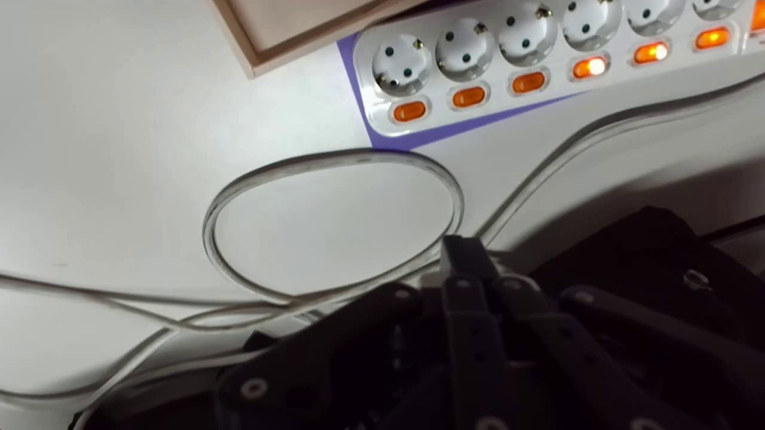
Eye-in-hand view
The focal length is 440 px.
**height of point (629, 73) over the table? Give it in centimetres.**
4.0

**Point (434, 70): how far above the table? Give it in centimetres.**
4.2

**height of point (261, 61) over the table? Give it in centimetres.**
1.7

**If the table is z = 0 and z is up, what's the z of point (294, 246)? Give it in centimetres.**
0.0

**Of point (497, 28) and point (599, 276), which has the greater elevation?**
point (599, 276)

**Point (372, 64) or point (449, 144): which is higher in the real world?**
point (372, 64)

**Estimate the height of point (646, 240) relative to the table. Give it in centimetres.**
3.8

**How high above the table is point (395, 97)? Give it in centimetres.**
3.8

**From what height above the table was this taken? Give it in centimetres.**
33.9

